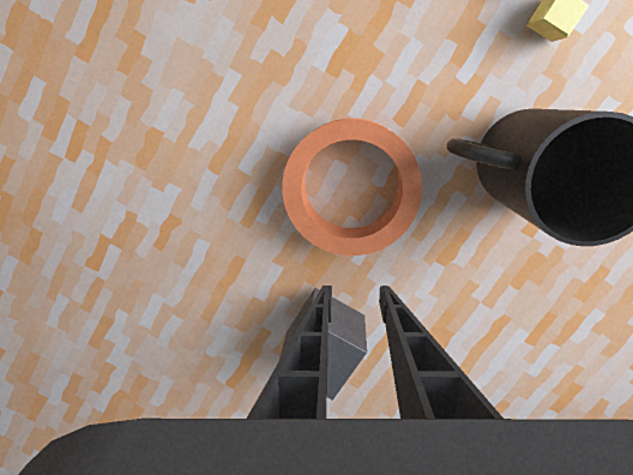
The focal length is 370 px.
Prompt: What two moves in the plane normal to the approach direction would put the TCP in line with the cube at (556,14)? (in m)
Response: right 0.140 m, then up 0.127 m

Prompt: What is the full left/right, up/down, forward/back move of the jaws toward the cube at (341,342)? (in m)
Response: left 0.004 m, then down 0.102 m, then forward 0.096 m

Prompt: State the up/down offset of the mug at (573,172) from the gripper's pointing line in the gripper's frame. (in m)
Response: up 0.017 m

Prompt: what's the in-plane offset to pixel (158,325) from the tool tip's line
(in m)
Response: left 0.168 m, then down 0.128 m

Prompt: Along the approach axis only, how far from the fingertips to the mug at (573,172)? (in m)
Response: 0.141 m

